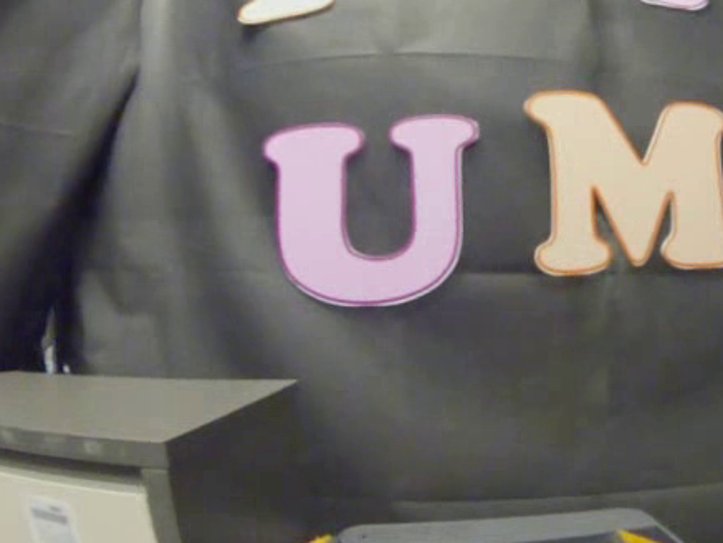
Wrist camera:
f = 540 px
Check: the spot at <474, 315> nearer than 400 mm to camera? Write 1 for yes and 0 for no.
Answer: 0
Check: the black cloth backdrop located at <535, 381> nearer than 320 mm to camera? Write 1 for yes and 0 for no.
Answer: 0
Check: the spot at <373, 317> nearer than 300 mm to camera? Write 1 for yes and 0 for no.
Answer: 0
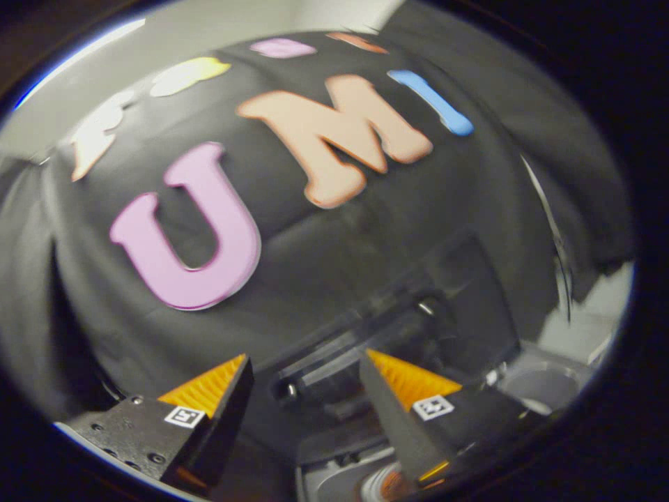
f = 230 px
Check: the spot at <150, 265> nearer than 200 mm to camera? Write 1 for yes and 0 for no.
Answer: 0
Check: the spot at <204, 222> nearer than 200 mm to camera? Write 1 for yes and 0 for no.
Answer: 0
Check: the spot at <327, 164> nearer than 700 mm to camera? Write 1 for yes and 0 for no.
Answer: 1
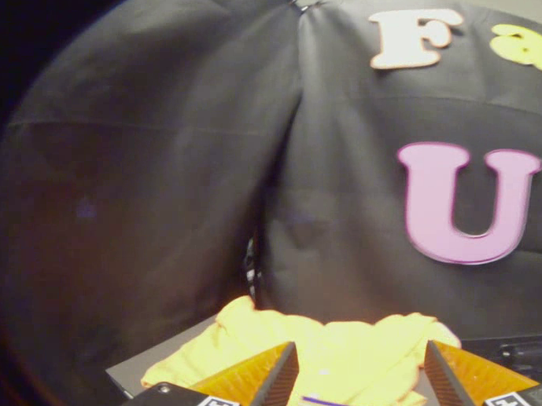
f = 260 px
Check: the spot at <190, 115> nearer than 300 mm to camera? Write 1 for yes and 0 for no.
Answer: 0
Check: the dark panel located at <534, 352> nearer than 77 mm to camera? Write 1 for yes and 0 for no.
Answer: 0
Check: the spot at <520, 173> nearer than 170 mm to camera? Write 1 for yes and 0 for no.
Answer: 0
